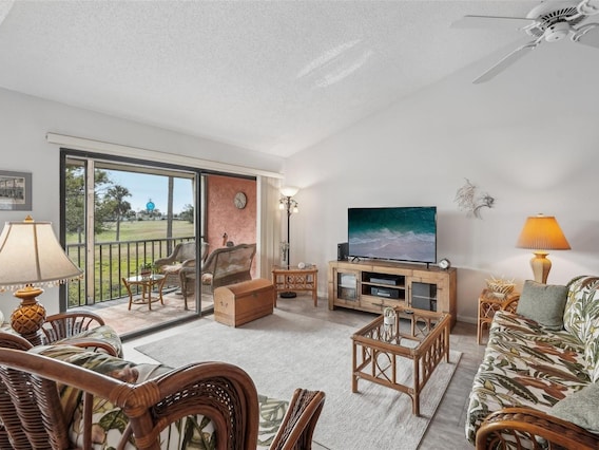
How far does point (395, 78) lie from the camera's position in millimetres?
3504

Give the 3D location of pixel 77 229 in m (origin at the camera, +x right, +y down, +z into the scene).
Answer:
(-2.66, 0.06, 3.84)

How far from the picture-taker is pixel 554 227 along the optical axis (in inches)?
106

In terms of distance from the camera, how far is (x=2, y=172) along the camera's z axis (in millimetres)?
2485

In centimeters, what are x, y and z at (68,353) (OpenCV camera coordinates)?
(-58, 32, 80)

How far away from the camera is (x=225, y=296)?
361cm

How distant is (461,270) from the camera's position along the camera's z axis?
359cm

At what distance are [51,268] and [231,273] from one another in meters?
2.74

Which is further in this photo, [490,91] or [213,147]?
[213,147]

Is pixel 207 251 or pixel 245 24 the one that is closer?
pixel 245 24

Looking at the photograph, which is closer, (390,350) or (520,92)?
(390,350)

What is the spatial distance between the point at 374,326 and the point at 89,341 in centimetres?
185

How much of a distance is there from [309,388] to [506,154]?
3116 millimetres

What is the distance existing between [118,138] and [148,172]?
0.76m

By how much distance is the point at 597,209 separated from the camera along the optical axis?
112 inches

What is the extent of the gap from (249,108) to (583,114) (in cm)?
339

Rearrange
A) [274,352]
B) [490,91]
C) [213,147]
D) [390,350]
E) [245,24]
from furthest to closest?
[213,147] → [490,91] → [274,352] → [245,24] → [390,350]

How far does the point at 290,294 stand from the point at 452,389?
2854 mm

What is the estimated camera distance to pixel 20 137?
8.43 feet

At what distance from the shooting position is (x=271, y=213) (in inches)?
196

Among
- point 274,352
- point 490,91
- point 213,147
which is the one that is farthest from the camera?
point 213,147

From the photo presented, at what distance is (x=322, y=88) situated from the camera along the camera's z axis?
3449mm

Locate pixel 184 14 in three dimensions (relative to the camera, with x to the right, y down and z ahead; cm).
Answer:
(-80, -146, 219)
